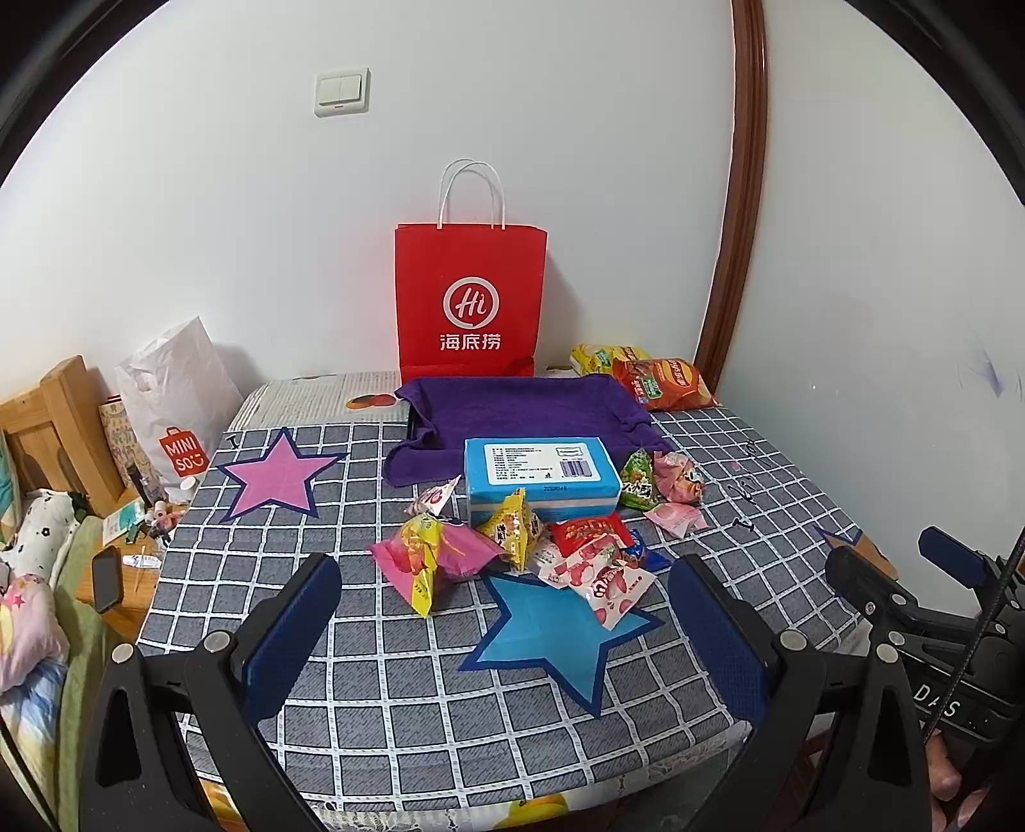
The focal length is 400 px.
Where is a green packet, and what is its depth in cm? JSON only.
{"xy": [639, 478], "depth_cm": 43.2}
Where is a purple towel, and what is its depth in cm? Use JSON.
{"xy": [450, 411], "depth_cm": 59.0}
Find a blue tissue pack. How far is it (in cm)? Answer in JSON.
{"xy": [567, 475], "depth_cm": 39.5}
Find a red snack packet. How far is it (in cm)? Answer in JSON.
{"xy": [571, 536], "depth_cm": 37.8}
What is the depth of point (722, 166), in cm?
59.9
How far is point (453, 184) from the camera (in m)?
0.55
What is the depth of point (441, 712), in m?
0.23
